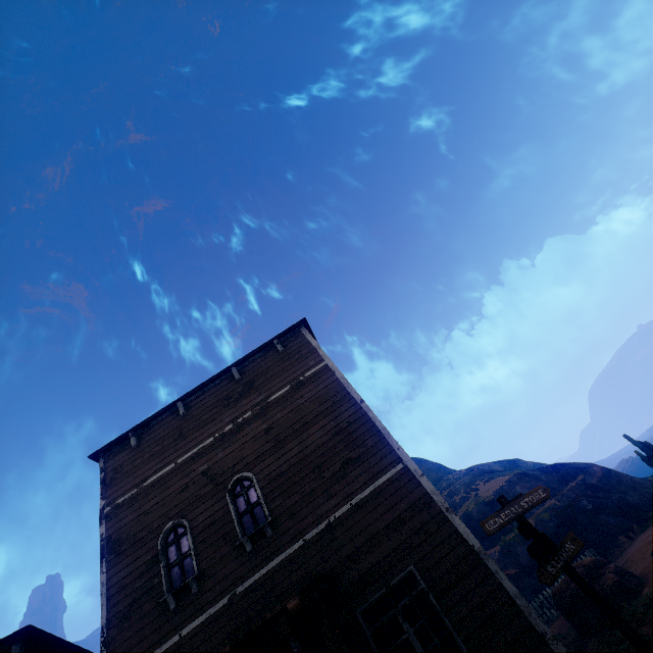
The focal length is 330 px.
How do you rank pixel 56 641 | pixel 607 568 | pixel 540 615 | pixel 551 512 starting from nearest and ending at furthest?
pixel 56 641, pixel 607 568, pixel 540 615, pixel 551 512

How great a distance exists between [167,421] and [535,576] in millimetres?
21498

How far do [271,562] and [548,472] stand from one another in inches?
1131

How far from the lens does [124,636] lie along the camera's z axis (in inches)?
287

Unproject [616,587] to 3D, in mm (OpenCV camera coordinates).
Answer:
(9300, 8352, 10461)

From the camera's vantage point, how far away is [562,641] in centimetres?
1225

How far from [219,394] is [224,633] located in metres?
6.17

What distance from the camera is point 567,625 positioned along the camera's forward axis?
13.6 meters

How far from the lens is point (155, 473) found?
984 cm

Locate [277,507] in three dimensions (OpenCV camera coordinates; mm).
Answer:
(-1237, 4529, 8164)

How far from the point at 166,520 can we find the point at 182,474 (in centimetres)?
118

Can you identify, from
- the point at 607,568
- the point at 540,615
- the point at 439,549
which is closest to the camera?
the point at 439,549

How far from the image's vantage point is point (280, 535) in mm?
7715

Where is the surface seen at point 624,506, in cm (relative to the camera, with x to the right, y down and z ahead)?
(1852, 1118, 2027)

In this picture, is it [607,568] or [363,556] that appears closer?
[363,556]

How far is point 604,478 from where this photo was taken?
24.0m

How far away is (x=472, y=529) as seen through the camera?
26.0 m

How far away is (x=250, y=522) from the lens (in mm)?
13953

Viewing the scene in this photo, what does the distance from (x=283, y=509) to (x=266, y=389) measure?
372 cm

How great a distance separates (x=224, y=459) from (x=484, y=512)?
83.3ft

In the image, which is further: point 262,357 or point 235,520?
point 262,357

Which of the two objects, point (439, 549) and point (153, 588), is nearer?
point (439, 549)

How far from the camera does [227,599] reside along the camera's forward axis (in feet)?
23.5
